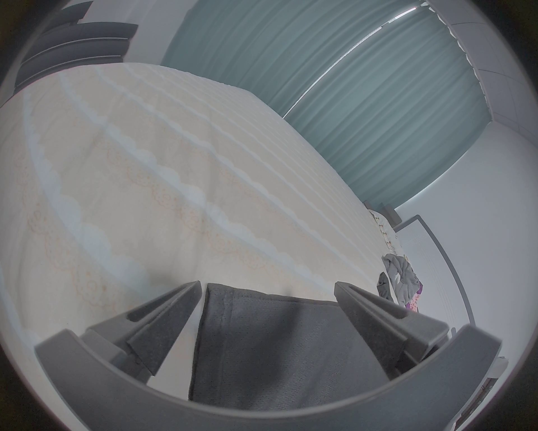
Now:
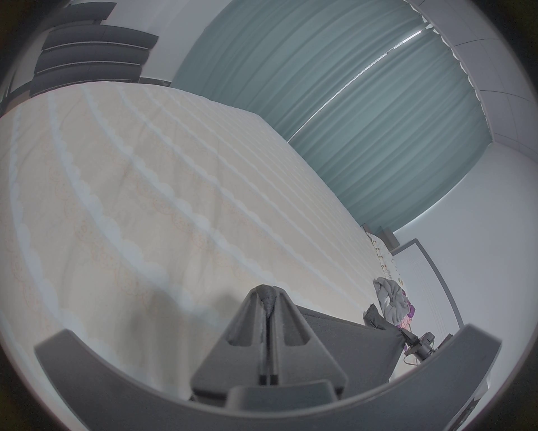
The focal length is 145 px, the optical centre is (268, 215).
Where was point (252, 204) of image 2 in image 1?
[256, 174]
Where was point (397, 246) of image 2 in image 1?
[399, 222]
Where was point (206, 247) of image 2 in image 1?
[201, 227]
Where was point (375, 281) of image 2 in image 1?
[384, 258]
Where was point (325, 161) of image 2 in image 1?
[323, 137]
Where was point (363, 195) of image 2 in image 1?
[363, 172]
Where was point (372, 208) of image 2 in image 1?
[373, 184]
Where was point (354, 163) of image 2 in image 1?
[353, 139]
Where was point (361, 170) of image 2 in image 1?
[360, 145]
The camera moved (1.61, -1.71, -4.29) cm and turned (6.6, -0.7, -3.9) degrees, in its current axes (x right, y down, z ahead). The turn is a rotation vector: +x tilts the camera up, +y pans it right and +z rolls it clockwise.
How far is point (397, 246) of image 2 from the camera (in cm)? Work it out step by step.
In image 1: (399, 222)
Lens distortion: too large to triangulate
Depth ≈ 135.9 cm
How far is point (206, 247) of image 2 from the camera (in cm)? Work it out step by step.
In image 1: (201, 227)
Lens distortion: small
Without the rotation = (201, 227) rotated by (-6.6, 0.7, 3.9) degrees = (201, 239)
Shift in y = 239 − 247 = -8 px, too small to triangulate
Depth ≈ 15.0 cm
